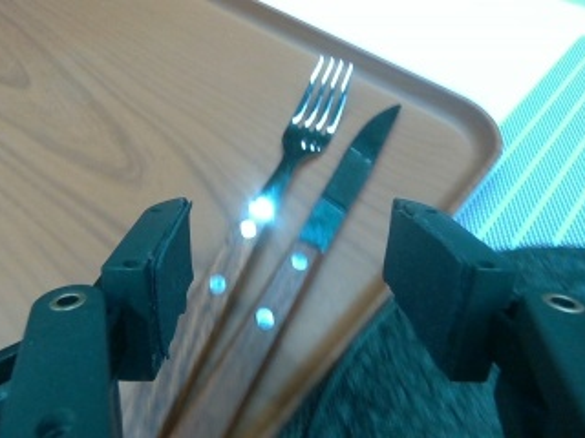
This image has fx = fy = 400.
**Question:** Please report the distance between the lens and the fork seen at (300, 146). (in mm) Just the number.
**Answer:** 200

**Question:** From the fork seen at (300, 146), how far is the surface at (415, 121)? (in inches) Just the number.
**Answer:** 2.6

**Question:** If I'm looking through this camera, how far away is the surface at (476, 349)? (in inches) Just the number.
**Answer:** 3.1

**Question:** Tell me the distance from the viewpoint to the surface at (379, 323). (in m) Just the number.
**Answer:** 0.130

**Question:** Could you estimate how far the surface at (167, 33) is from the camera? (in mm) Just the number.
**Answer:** 256

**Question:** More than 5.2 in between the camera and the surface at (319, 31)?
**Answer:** Yes.

